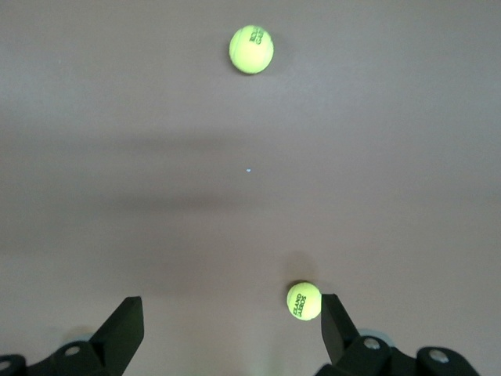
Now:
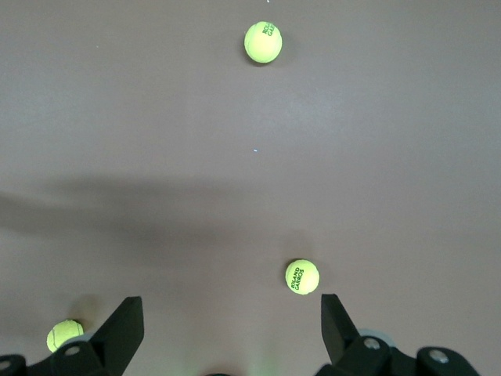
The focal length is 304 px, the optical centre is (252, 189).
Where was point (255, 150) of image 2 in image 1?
[248, 170]
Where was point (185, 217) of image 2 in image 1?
[176, 244]
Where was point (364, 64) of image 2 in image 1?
[368, 68]
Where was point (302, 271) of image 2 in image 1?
[304, 298]
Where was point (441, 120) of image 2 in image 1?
[455, 126]
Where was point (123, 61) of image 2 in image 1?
[91, 77]
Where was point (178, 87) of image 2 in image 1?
[157, 104]
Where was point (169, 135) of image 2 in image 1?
[151, 159]
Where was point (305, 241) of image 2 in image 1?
[307, 262]
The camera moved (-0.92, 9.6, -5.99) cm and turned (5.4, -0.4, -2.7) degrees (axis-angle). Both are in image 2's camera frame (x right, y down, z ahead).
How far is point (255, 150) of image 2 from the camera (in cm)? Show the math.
Match in image 1: (248, 170)
Lens distortion: small
Corrected for the turn = (248, 170) rotated by (-5.4, 0.4, 2.7) degrees = (250, 199)
Disparity in y = 199 - 150 = 49 px
Pixels from centre = 199 - 189 = 10 px
Depth = (focal length · move down - pixels from centre · move ahead) / disparity = (304 · 9.6 - 10 · (-5.99)) / 49 = (2918.4 - (-59.9)) / 49 = 2978.3 / 49 = 60.8 cm
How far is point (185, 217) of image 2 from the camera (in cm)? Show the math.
Match in image 1: (176, 244)
Lens distortion: small
Corrected for the turn = (176, 244) rotated by (-5.4, 0.4, 2.7) degrees = (173, 270)
Disparity in y = 270 - 217 = 53 px
Pixels from centre = 270 - 189 = 81 px
Depth = (focal length · move down - pixels from centre · move ahead) / disparity = (304 · 9.6 - 81 · (-5.99)) / 53 = (2918.4 - (-485.19)) / 53 = 3403.59 / 53 = 64.2 cm
